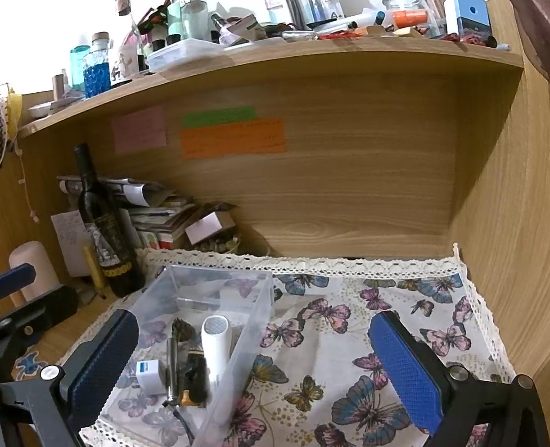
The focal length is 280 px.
What's the camera's distance to the spot at pixel (x=418, y=322)? Reply in plain English. That's 337 millimetres.
Estimate the camera's range to the spot at pixel (x=315, y=115). Reply in plain English. Around 451 millimetres.
How far does the camera sit from the spot at pixel (x=441, y=153)? Reply in plain English. I'd say 422 millimetres.
How far off is the spot at pixel (x=195, y=325) from whoever took this picture? Reply in plain English. It's roughly 377 millimetres from the lens.
Need to know the nearer one: the spot at pixel (x=381, y=305) or the spot at pixel (x=297, y=249). Reply in plain English. Going with the spot at pixel (x=381, y=305).
Could you tell me how far apart the spot at pixel (x=315, y=115) and the spot at pixel (x=297, y=249) really are? Reply in plain English. 262 millimetres or so.
